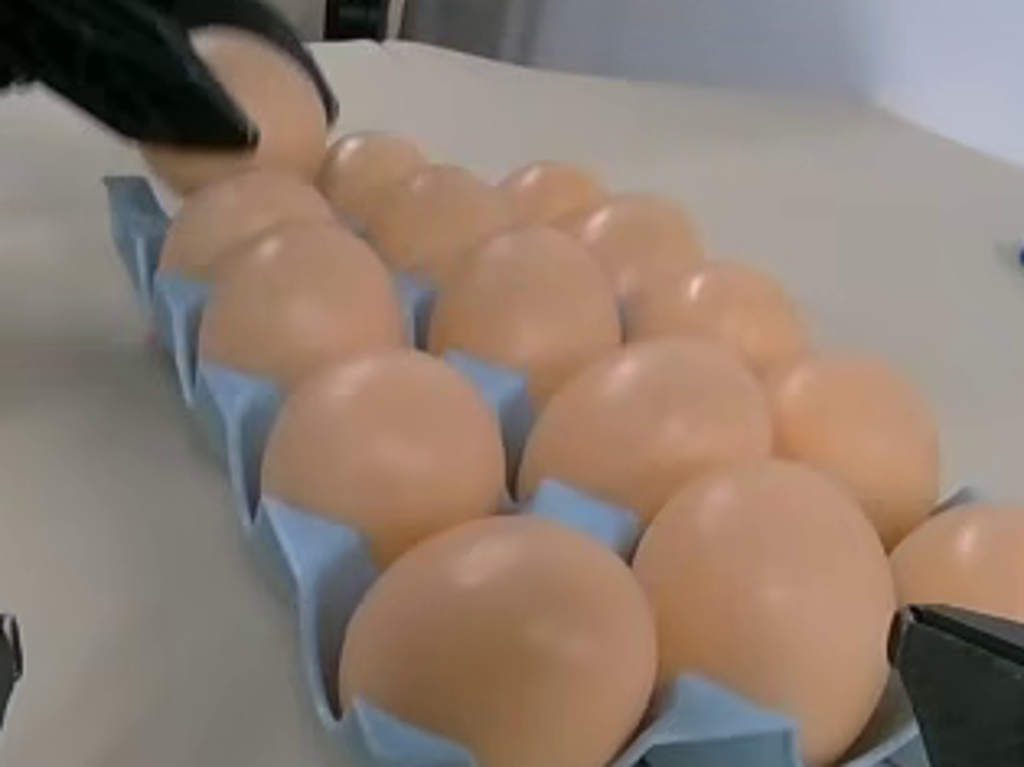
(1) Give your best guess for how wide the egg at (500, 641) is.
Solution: 1.5 inches
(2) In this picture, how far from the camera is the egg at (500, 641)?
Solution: 6.4 inches
